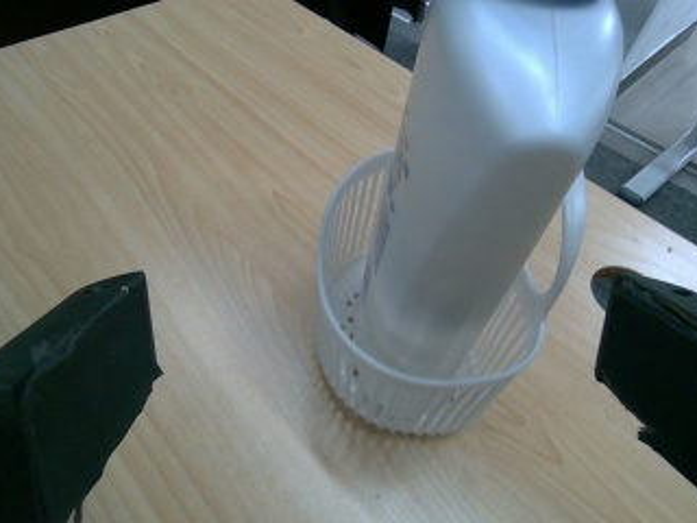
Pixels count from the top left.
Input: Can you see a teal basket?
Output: Nope
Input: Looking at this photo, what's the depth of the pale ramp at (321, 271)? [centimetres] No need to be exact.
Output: Not in frame
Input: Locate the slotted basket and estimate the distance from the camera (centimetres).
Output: (417, 397), 20 cm
